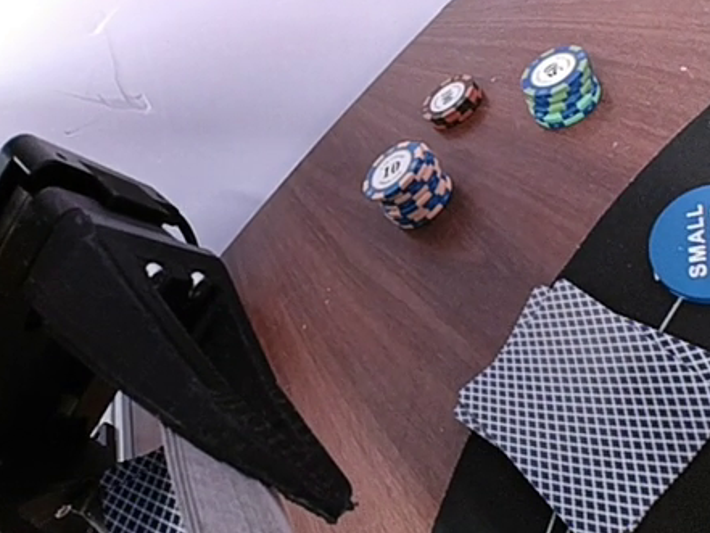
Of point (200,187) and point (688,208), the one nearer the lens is point (688,208).
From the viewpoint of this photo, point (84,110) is 44 cm away.
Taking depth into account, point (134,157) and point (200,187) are 7 cm apart.
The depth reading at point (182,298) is 13 cm.
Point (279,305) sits 35 cm from the camera.
